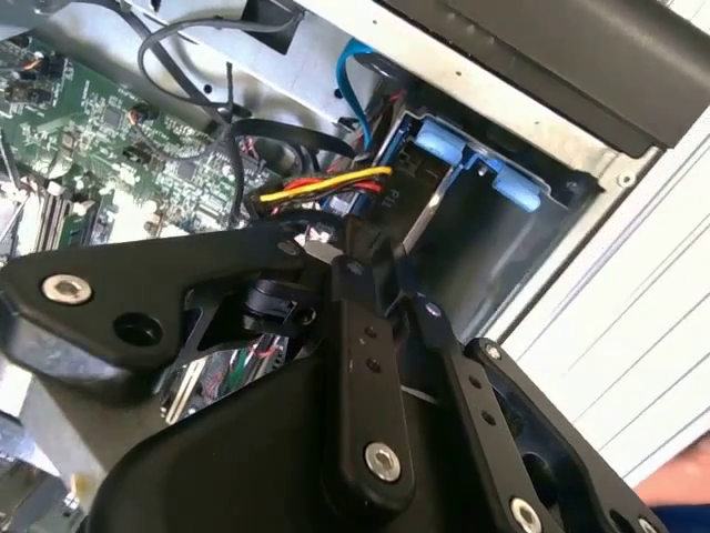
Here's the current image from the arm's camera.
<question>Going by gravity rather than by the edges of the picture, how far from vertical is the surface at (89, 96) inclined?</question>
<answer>88°</answer>
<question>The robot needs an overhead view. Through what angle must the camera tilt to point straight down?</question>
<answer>24°</answer>
